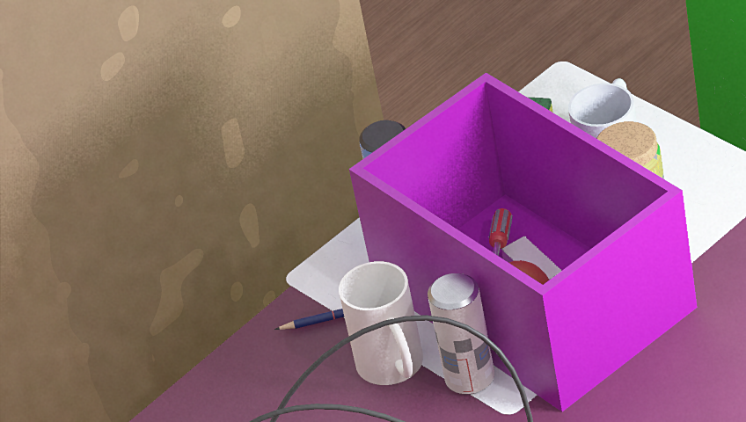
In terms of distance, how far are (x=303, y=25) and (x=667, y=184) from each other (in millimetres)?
764

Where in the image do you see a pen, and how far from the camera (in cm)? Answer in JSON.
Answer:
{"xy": [313, 319], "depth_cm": 342.9}

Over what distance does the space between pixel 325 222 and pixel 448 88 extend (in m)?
0.89

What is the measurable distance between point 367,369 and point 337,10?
715mm

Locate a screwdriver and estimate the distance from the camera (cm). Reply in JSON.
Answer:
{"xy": [500, 229], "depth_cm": 344.4}

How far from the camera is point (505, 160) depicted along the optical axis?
349.1 centimetres

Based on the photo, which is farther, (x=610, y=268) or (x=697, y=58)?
(x=697, y=58)

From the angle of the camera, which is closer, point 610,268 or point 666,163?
point 610,268

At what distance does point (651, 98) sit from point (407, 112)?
0.38 meters

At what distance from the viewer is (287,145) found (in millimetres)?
3954

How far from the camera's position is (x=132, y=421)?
3.37 meters

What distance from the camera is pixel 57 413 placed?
382.9 cm

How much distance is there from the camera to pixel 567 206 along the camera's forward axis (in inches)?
135.34

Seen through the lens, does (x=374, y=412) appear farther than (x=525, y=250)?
No

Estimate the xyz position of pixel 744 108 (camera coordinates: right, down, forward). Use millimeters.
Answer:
(460, -127, 3914)

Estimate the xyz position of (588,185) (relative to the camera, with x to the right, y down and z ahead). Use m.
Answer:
(0.231, -0.027, 3.376)

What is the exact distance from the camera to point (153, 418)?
336.9 centimetres

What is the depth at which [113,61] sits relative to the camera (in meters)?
3.66

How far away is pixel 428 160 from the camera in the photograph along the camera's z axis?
11.222ft
